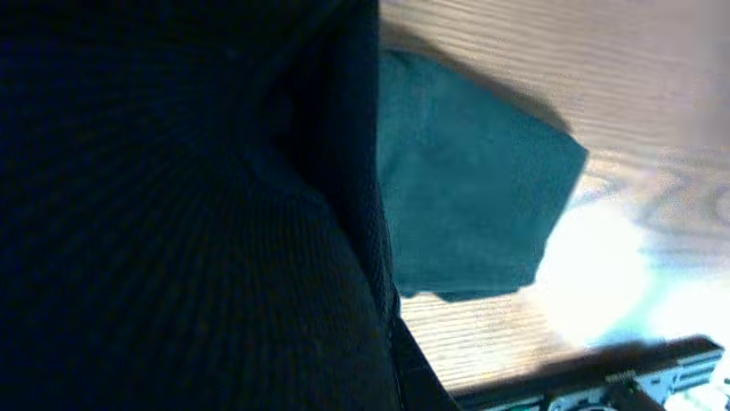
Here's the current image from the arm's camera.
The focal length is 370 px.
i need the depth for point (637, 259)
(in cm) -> Approx. 36.3 cm
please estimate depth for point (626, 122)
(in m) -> Approx. 0.292 m
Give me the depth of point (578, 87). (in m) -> Approx. 0.264 m
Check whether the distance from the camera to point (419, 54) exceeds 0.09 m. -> Yes
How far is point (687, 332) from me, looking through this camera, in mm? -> Approx. 453 mm
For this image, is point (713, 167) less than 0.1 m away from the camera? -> No
